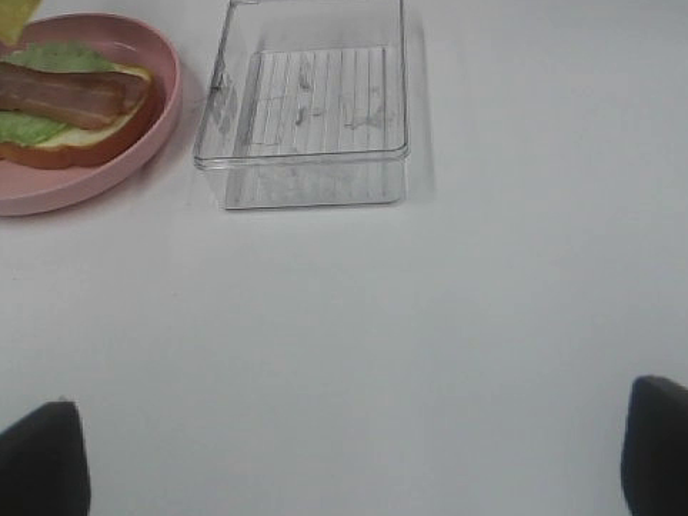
sideways offset of the bread slice near (72, 147) from fingertips: left: 17.5cm
finger-to-meat near (83, 100) gap: 44.2cm
the bread slice near (72, 147) depth along approach from the gripper tips: 38.2cm
